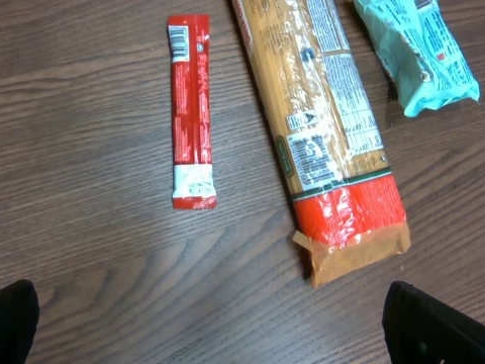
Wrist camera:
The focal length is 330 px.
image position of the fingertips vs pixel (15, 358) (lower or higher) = higher
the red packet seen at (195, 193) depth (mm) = 250
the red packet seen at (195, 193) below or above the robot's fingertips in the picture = above
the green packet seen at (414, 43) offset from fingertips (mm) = right 172; up 57; forward 221
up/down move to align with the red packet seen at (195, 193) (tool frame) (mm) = down 45
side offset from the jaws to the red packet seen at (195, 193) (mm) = left 8
